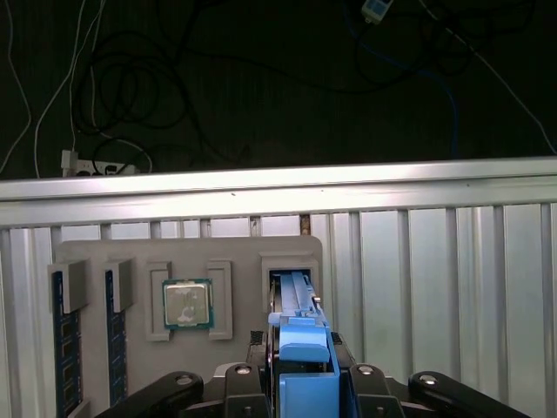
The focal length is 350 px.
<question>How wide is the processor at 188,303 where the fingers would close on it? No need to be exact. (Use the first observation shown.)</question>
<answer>0.04 m</answer>
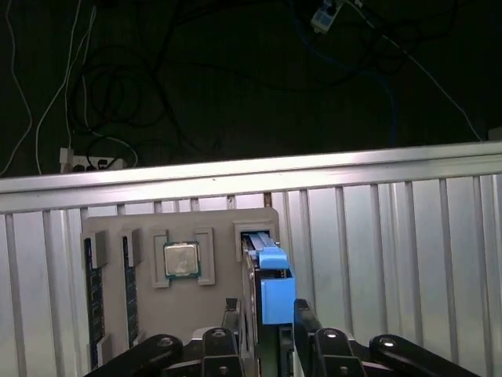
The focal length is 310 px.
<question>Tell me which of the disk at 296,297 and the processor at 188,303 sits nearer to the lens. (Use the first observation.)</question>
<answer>the disk</answer>
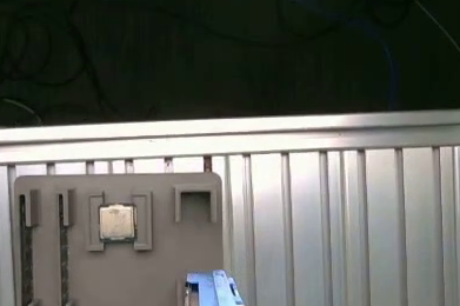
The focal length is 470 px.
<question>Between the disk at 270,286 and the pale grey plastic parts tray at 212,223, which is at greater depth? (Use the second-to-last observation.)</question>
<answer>the pale grey plastic parts tray</answer>
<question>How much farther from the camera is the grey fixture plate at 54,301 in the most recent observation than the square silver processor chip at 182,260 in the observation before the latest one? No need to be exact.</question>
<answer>0.15 m</answer>
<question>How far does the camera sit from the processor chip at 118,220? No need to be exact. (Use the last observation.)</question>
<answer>0.45 m</answer>
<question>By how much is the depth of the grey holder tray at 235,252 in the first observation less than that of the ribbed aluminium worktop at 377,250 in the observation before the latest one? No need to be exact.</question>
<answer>0.08 m</answer>
